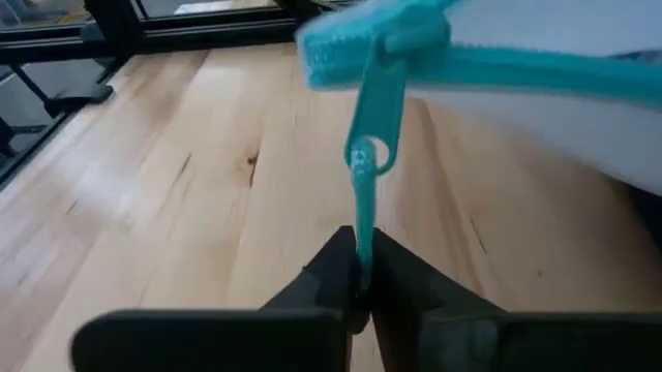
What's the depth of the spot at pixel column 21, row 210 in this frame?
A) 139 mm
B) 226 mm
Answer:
B
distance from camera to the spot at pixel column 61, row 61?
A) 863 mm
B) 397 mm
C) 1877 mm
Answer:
B
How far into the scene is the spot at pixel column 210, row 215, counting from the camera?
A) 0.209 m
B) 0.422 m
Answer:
A
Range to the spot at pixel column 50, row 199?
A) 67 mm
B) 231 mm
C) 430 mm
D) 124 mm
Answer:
B
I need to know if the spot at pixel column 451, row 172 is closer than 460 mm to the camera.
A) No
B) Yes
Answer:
B
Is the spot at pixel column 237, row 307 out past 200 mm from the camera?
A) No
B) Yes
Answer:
A
